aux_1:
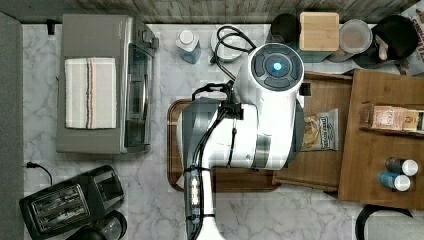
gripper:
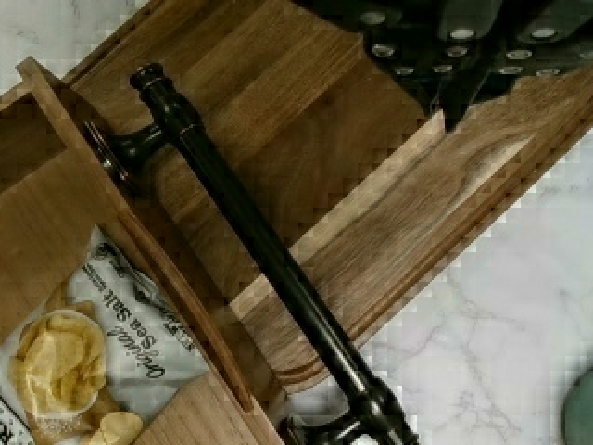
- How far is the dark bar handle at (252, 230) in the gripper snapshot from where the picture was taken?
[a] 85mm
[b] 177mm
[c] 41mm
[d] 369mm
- d
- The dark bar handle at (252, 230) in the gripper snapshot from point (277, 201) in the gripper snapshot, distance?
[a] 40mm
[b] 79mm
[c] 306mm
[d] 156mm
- b
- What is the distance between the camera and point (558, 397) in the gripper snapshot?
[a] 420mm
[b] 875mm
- a
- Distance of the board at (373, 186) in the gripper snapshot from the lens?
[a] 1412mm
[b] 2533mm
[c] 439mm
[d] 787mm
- c
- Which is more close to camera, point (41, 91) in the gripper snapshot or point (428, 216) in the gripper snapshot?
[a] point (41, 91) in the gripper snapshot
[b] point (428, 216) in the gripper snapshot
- a
